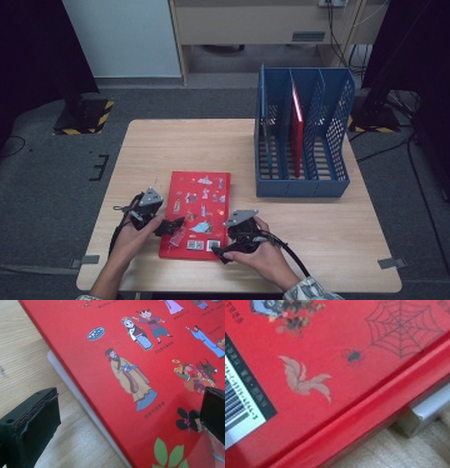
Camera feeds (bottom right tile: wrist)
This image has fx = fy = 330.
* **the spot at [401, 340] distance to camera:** 8.8 centimeters
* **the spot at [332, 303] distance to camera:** 9.4 centimeters
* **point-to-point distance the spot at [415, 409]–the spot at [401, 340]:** 1.8 centimeters
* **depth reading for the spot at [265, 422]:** 8.3 centimeters
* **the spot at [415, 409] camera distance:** 8.7 centimeters
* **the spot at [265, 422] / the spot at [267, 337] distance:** 2.5 centimeters
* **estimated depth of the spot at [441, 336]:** 8.8 centimeters
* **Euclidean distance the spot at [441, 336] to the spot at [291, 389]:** 4.0 centimeters
